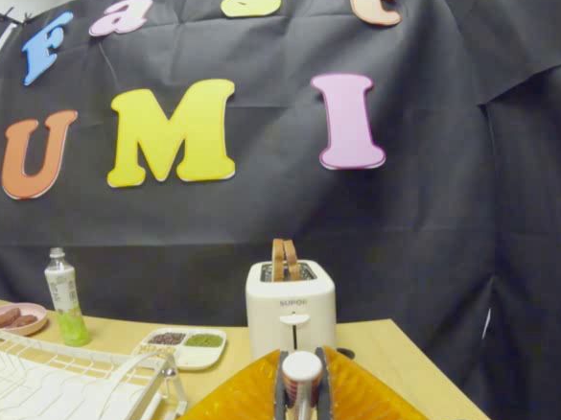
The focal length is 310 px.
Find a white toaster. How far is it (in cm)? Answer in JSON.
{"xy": [292, 307], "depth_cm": 37.5}
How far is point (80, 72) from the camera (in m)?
0.617
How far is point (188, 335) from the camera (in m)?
0.542
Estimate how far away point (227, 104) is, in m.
0.684
